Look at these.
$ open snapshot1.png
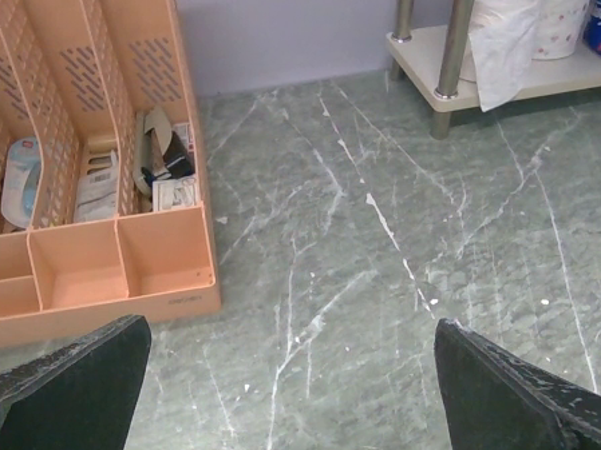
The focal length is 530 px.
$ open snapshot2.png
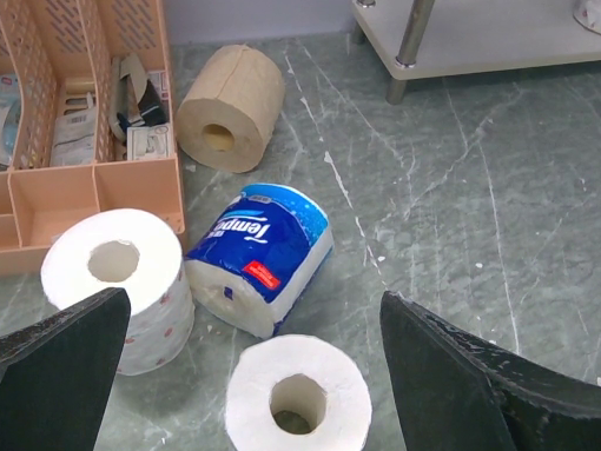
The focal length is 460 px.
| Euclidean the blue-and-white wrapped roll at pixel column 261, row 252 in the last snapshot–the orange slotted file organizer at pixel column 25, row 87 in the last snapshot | 35.2 centimeters |
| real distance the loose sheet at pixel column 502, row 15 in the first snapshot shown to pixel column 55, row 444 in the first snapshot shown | 66.2 centimeters |
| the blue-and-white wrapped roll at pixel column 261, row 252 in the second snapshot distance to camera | 39.0 centimeters |
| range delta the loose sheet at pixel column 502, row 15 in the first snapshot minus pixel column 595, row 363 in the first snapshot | 15.9 centimeters |
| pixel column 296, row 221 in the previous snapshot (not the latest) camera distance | 61.3 centimeters |
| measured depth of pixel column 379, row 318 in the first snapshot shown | 51.3 centimeters |
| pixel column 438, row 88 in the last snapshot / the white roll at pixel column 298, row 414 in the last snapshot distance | 54.7 centimeters |
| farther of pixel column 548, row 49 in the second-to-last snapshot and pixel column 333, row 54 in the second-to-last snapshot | pixel column 333, row 54 in the second-to-last snapshot |
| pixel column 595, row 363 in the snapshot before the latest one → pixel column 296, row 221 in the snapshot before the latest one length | 33.9 centimeters |
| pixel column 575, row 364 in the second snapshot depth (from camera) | 47.0 centimeters |
